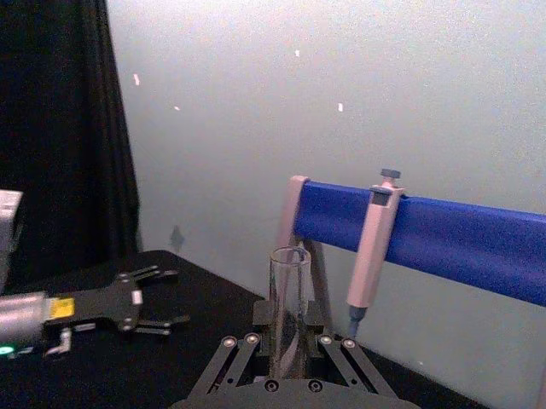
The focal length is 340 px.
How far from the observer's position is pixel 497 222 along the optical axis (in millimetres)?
273

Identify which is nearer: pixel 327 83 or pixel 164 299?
pixel 327 83

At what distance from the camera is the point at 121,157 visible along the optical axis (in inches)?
36.72

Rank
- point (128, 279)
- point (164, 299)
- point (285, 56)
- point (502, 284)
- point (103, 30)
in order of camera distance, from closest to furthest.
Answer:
point (502, 284)
point (128, 279)
point (285, 56)
point (164, 299)
point (103, 30)

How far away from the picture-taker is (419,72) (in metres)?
0.401

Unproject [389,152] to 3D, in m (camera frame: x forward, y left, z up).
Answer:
(0.445, -0.157, 0.070)

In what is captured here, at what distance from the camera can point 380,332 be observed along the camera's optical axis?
49.8 cm

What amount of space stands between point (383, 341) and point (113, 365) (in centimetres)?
39.6

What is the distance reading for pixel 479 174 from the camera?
377 millimetres

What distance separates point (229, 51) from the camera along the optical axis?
2.025ft

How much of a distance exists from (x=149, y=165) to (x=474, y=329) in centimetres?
79.4

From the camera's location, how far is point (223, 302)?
2.132ft

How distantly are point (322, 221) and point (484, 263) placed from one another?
0.548ft

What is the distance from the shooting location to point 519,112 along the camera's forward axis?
0.342 m

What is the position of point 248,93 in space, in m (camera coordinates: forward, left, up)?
(0.602, 0.040, 0.200)

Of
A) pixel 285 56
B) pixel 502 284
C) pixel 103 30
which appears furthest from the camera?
pixel 103 30

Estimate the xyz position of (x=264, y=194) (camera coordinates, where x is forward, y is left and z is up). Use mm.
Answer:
(625, 13, 19)

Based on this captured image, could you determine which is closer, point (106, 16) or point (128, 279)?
point (128, 279)

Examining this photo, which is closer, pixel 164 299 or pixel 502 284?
pixel 502 284

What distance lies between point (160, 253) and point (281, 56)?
1.921ft

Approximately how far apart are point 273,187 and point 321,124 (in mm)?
149

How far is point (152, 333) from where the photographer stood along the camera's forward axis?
394 millimetres

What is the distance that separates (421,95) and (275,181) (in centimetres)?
27.6
